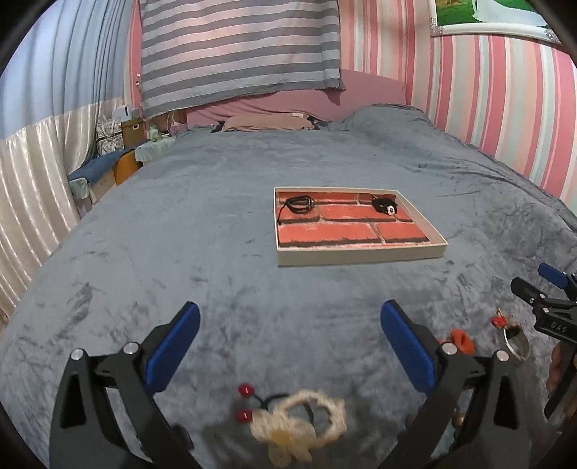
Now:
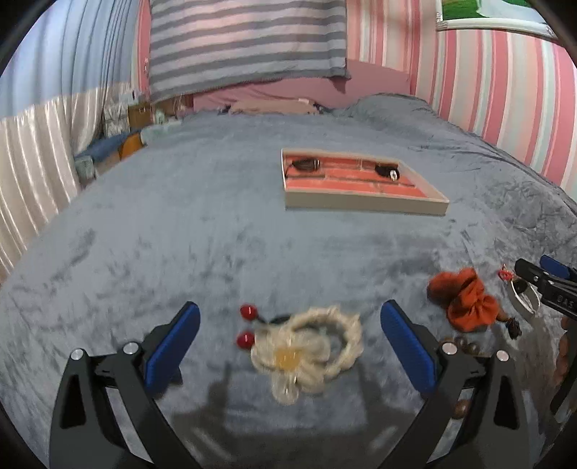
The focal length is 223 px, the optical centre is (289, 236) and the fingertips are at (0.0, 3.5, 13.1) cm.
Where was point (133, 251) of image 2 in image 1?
[131, 316]
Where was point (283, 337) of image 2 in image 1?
[277, 419]
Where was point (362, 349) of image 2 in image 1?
[346, 427]
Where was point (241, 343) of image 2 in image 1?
[241, 419]
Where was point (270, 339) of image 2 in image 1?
[266, 419]
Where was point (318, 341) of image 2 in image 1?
[307, 424]
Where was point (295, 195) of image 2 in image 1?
[288, 254]
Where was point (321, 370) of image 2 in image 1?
[310, 444]
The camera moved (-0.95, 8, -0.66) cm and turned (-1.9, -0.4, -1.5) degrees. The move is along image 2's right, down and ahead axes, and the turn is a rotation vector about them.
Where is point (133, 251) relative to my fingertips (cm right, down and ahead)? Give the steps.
Same point in image 1: (131, 316)
Lens distortion: too large to triangulate
Depth by eye ≈ 25.6 cm
Right of the camera ≈ -21.9 cm
Down from the camera ≈ 2.2 cm
Offset = (right, down, depth) − fingertips = (-21.9, 2.2, 25.6) − (0.0, 3.5, 13.1) = (-21.9, -1.3, 12.5) cm
Is that point where the fingertips would close? no
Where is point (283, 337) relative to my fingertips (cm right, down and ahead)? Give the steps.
Same point in image 1: (277, 419)
Lens distortion: too large to triangulate
Depth by eye ≈ 15.7 cm
Right of the camera ≈ -0.4 cm
Down from the camera ≈ 7.7 cm
Offset = (right, down, depth) − fingertips = (-0.4, 7.7, 15.7) − (0.0, 3.5, 13.1) = (-0.4, 4.2, 2.6) cm
Is that point where the fingertips would close? no
